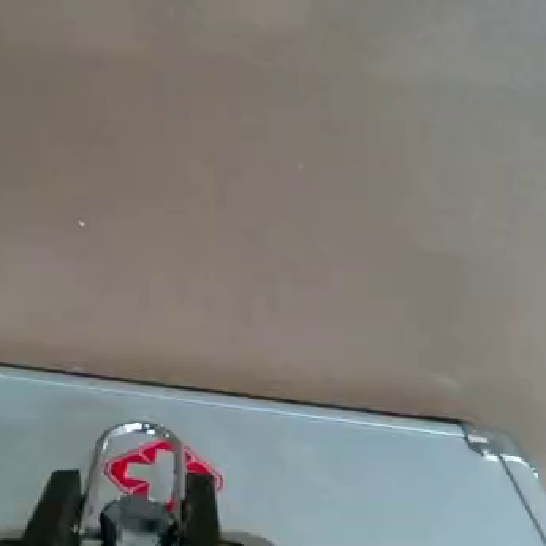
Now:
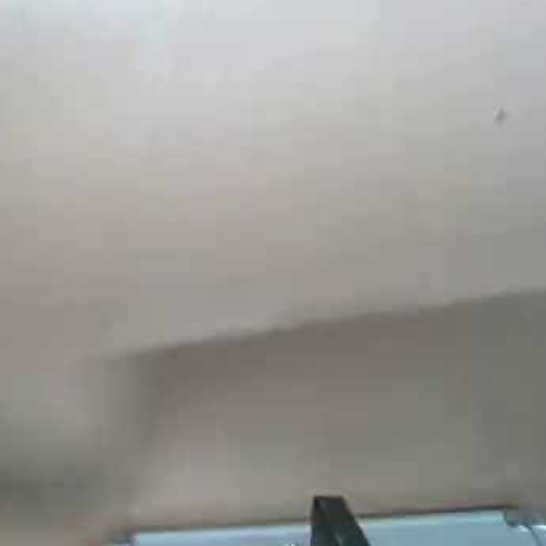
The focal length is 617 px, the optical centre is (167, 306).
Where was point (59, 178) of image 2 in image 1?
out of view
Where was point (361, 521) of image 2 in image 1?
[262, 405]
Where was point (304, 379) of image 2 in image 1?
[242, 165]
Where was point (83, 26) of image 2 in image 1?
out of view
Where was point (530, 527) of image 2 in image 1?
[503, 457]
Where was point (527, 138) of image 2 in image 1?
out of view
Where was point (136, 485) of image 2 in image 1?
out of view
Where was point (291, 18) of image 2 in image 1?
out of view
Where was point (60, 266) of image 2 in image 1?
out of view
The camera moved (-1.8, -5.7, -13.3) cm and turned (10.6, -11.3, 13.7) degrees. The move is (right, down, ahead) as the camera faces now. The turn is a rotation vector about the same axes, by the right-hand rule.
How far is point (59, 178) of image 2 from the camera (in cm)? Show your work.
In image 1: out of view, so can't triangulate
Estimated depth ≈ 32.6 cm
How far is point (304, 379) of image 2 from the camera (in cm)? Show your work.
In image 1: (242, 165)
Lens distortion: small
With the camera's turn undone = (242, 165) rotated by (-10.6, 11.3, -13.7) degrees = (342, 249)
Shift in y = 249 − 379 = -130 px
Pixels from centre = 249 − 306 = -57 px
Depth = (focal length × move down − pixels from centre × move ahead) / shift = (617 × (-5.7) − (-57) × (-13.3)) / (-130) = (-3516.9 − 758.1) / (-130) = -4275 / (-130) = 32.9 cm
